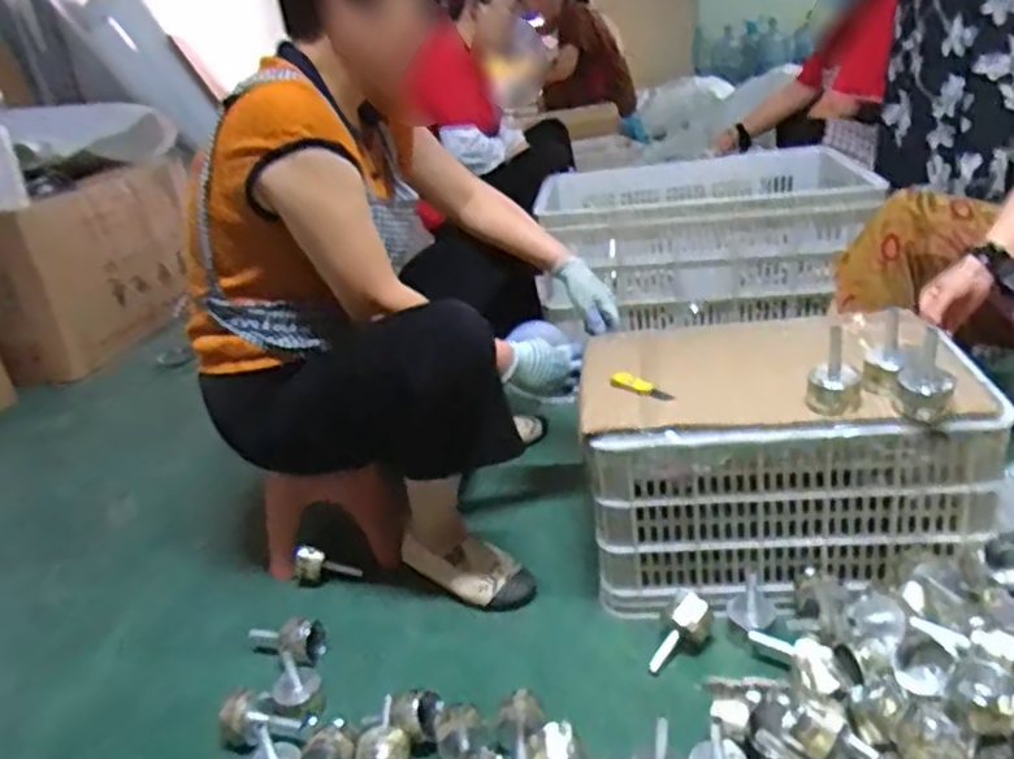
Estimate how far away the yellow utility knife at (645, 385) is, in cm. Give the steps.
Opposite edges: (610, 377), (674, 398)
Actual size across the line of sight ≈ 9.3 cm
Size in the image = sqrt((674 - 610)^2 + (398 - 377)^2) = 67 px
Focal length ≈ 790 px
Distance from the camera = focal length * actual size / size in the image = 790 * 9.3 / 67 = 109.7 cm
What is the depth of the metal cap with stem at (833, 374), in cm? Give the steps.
Opposite edges: (833, 321), (833, 416)
Actual size across the line of sight ≈ 11.8 cm
Size in the image = 416 - 321 = 95 px
Distance from the camera = focal length * actual size / size in the image = 790 * 11.8 / 95 = 98.1 cm
